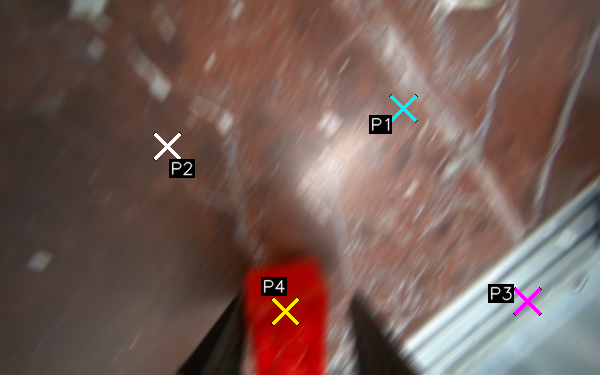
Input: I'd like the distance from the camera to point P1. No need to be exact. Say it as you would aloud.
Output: Nine centimetres
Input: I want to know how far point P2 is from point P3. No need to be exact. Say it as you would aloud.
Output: Twenty-seven centimetres
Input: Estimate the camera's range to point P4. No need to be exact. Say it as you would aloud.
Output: Eight centimetres
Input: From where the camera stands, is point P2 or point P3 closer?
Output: Point P2
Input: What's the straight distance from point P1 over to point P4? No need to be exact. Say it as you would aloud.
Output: Nine centimetres
